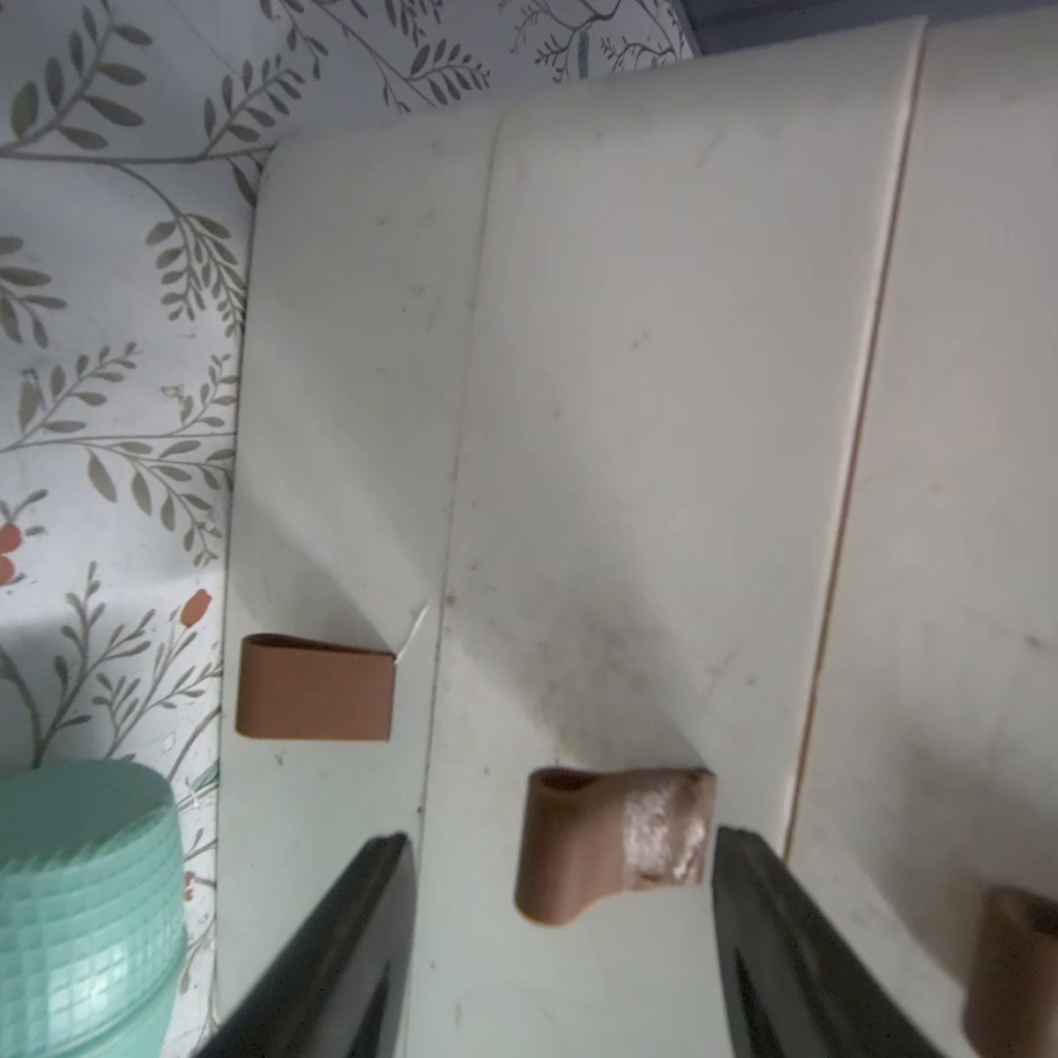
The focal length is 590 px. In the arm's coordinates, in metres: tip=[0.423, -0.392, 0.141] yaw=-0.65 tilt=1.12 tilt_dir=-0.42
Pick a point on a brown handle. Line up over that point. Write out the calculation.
Brown handle: at (609, 845)
Going straight down, the gripper lands at: (557, 863)
Offset right in the picture: about 0.006 m
Offset up in the picture: about 0.000 m
Picture right, in the arm's axes = (cos(yaw), sin(yaw)) = (cos(-0.65), sin(-0.65)) = (0.796, -0.605)
Picture up, in the arm's axes = (-sin(yaw), cos(yaw)) = (0.605, 0.796)
Move = offset right * picture right + offset up * picture up = 0.006 * (0.796, -0.605) + 0.000 * (0.605, 0.796) = (0.005, -0.004) m
Goal = tip + move = (0.423, -0.392) + (0.005, -0.004) = (0.428, -0.396) m
Length of the move = sqrt(0.005^2 + (-0.004)^2) = 0.006 m
Lined up to begin with (within 0.02 m)? 0.006 < 0.02, so yes
